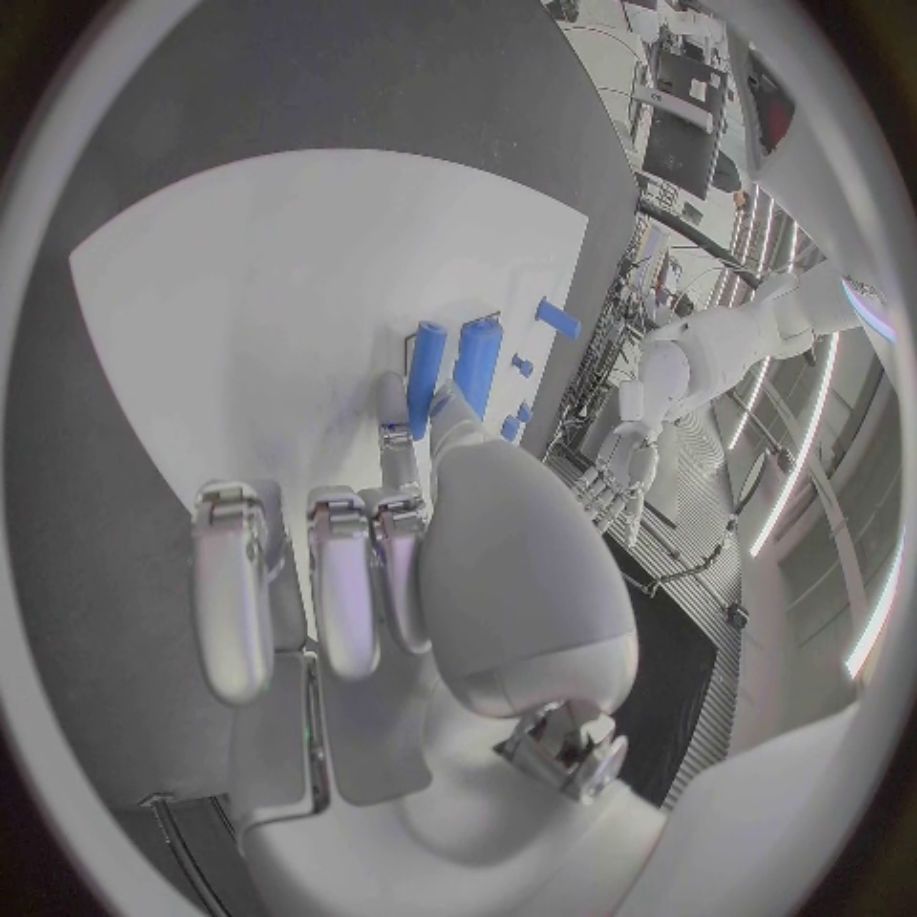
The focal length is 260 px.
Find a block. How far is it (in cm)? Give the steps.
Pixel: (480, 362)
Opposite edges: (455, 361), (495, 369)
Size in the image = sqrt((495 - 455)^2 + (369 - 361)^2) = 41 px
True size ≈ 2.5 cm
Distance = focal length * true size / size in the image = 260 * 2.5 / 41 = 15.9 cm
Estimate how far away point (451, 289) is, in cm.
13.8
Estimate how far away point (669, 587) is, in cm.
96.0
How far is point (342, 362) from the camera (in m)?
0.109
